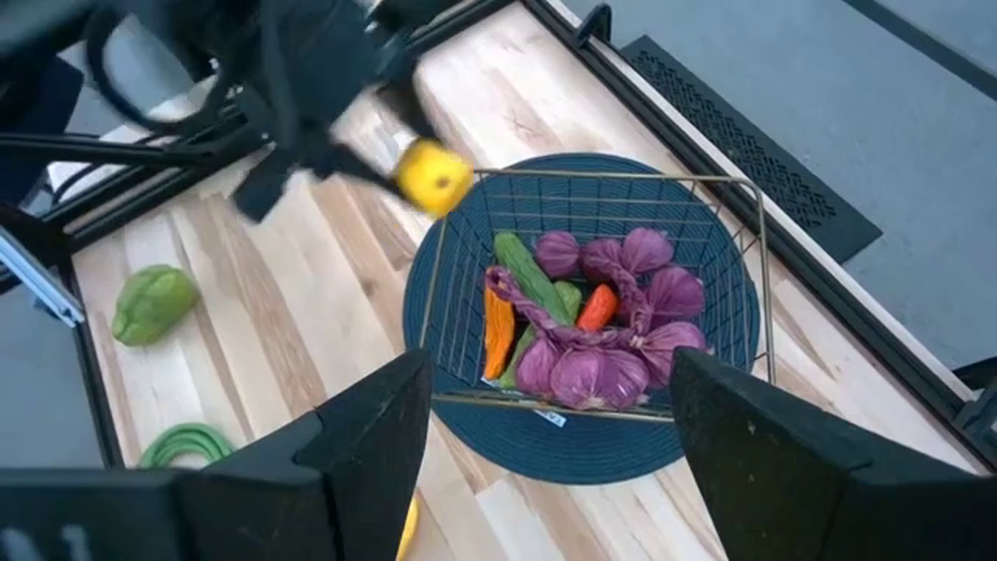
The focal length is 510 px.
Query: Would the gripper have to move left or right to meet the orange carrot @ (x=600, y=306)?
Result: right
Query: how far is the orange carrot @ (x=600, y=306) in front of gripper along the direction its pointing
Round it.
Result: ~38 centimeters
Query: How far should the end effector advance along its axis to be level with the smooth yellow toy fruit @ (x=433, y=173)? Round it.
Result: ~24 centimeters
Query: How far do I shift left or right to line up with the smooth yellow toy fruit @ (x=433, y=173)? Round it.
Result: 6 centimeters left
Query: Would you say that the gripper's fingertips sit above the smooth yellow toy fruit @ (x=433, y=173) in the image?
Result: no
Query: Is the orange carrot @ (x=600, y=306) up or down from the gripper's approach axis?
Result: down
